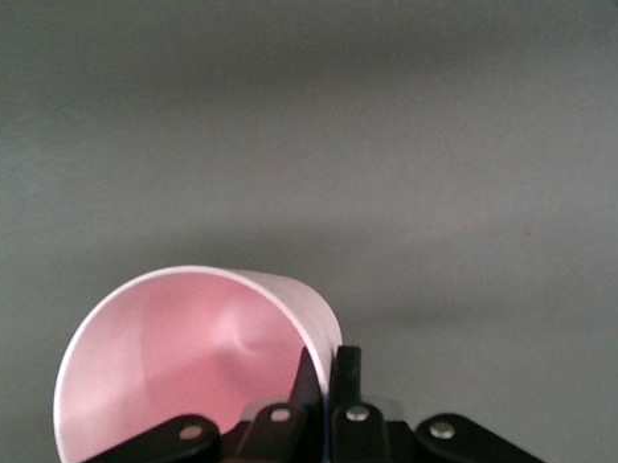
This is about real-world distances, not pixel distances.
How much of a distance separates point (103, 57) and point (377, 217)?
0.587 feet

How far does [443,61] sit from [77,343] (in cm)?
23.0

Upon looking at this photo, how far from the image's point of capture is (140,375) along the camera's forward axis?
17.8cm

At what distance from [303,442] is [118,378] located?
77 millimetres

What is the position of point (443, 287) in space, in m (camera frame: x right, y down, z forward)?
(0.081, 0.034, 0.304)

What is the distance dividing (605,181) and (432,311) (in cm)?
12.9

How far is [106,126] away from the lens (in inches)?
11.70

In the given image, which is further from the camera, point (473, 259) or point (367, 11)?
point (473, 259)

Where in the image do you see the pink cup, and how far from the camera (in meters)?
[185,355], 0.201 meters

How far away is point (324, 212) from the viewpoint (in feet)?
0.98

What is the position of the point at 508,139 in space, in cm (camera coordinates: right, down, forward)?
(11.6, -5.3, 28.6)

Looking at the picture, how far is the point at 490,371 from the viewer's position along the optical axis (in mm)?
311

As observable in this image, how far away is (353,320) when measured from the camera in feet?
1.01

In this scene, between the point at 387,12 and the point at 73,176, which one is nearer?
the point at 387,12

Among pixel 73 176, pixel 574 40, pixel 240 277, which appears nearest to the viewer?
pixel 240 277

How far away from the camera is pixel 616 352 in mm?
305

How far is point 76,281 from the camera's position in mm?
314

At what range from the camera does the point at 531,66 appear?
0.28m
